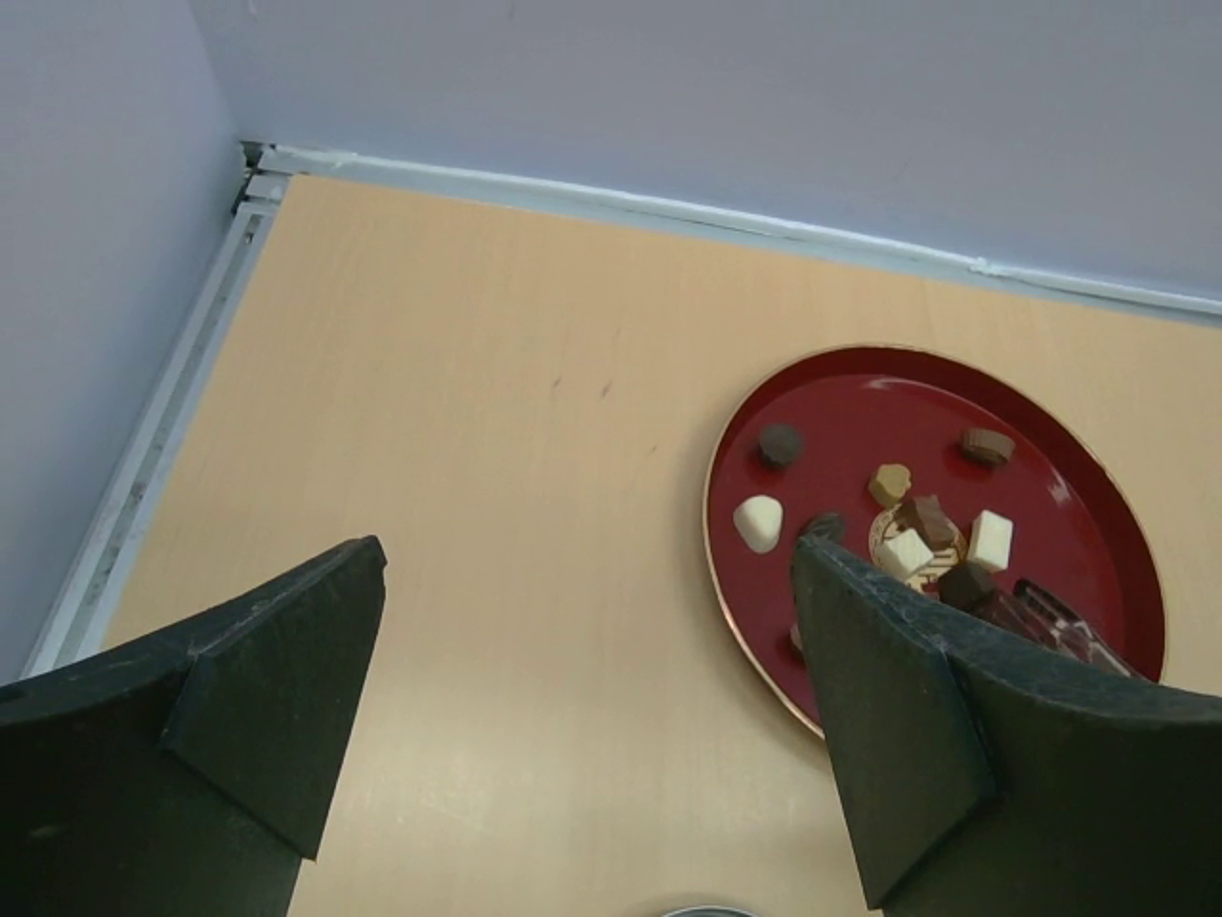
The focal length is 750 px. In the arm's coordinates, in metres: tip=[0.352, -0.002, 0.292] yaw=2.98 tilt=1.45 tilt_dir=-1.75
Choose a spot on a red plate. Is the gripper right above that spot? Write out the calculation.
Red plate: at (867, 405)
Where the gripper would land: (528, 783)
Gap right in the image ≈ 0.227 m
Gap up in the image ≈ 0.254 m
Image right, in the arm's axes = (cos(yaw), sin(yaw)) = (cos(2.98), sin(2.98)) = (-0.987, 0.161)
Image up, in the arm's axes = (-sin(yaw), cos(yaw)) = (-0.161, -0.987)
Move = gap right × image right + gap up × image up = 0.227 × (-0.987, 0.161) + 0.254 × (-0.161, -0.987) = (-0.265, -0.214) m
New position = tip + move = (0.352, -0.002) + (-0.265, -0.214) = (0.087, -0.216) m
Length of the move = √((-0.265)² + (-0.214)²) = 0.341 m
Lined up (within 0.02 m)? 0.341 ≥ 0.02, so no
